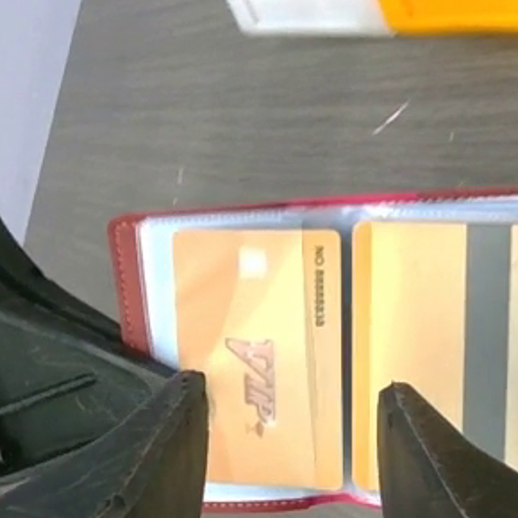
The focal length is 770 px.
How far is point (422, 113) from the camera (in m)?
0.37
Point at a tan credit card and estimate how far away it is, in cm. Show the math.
Position in the image: (256, 275)
Edge pixels: (258, 231), (258, 484)
Span in pixels = 484 - 231 = 253 px
True span: about 8.0 cm
Distance = focal length * true span / span in pixels = 770 * 8.0 / 253 = 24.3 cm
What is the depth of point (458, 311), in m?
0.20
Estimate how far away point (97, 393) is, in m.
0.26
